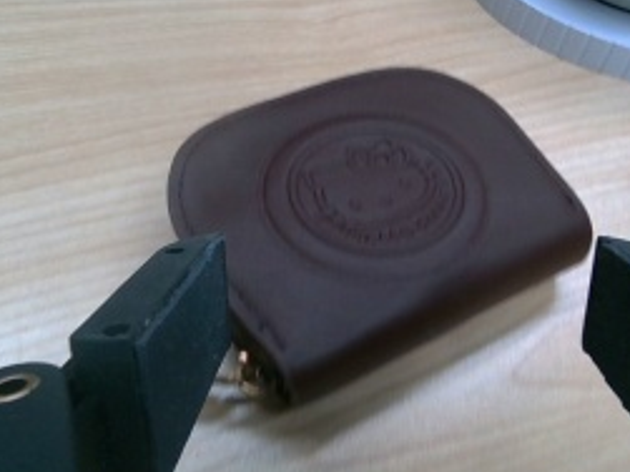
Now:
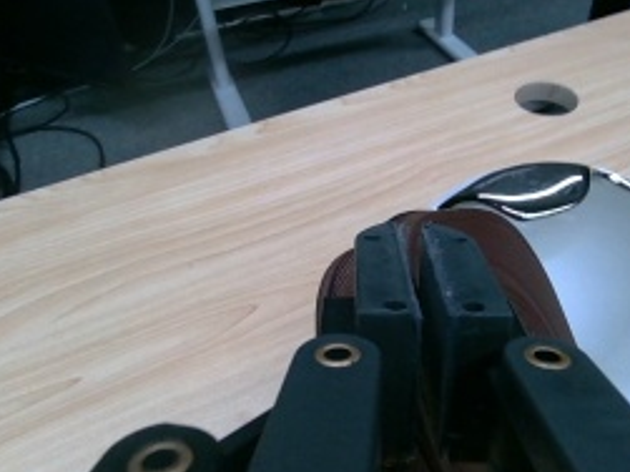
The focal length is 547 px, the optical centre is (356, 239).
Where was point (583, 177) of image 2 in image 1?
out of view
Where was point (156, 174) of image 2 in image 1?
out of view
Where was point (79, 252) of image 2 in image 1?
out of view
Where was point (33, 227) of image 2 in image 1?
out of view
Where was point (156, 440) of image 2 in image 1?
on the gripper
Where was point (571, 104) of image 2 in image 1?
out of view
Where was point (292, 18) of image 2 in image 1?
out of view
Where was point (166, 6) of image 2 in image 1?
out of view
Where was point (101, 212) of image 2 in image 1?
out of view
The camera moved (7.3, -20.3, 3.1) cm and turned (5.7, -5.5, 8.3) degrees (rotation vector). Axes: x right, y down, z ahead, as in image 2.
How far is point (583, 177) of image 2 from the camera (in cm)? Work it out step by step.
In image 1: out of view, so can't triangulate
Depth by eye: about 19.4 cm
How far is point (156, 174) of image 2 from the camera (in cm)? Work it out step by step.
In image 1: out of view, so can't triangulate
Depth by eye: about 39.7 cm
